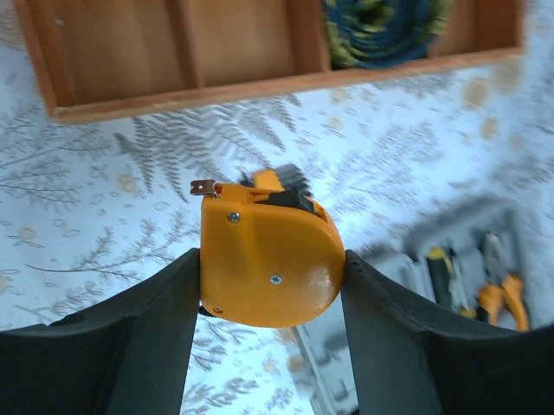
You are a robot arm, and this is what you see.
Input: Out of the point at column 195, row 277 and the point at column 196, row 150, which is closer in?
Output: the point at column 195, row 277
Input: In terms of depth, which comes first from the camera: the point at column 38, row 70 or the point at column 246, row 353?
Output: the point at column 38, row 70
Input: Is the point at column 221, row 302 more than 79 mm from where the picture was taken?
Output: yes
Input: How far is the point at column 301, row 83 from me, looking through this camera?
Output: ~218 mm
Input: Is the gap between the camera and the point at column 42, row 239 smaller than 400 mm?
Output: yes
